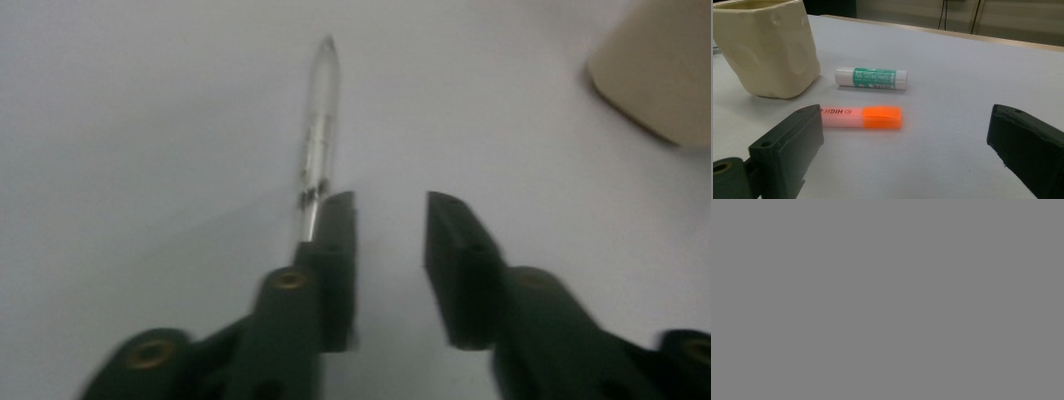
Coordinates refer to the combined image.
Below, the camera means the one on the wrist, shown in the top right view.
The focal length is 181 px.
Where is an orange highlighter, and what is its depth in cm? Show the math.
Pixel: (862, 116)
Edges: (861, 108), (861, 128)
Span in the image = 128 - 108 = 20 px
Physical span: about 2.1 cm
Depth = focal length * physical span / span in the image = 181 * 2.1 / 20 = 19.0 cm
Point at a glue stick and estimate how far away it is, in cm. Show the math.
Pixel: (871, 77)
Edges: (834, 76), (907, 80)
Span in the image = sqrt((907 - 834)^2 + (80 - 76)^2) = 73 px
Physical span: about 9.7 cm
Depth = focal length * physical span / span in the image = 181 * 9.7 / 73 = 24.1 cm
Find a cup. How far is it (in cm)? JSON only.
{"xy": [766, 46], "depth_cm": 18.1}
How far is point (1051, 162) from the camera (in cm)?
6.3
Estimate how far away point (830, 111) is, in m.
0.190
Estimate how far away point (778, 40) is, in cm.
18.5
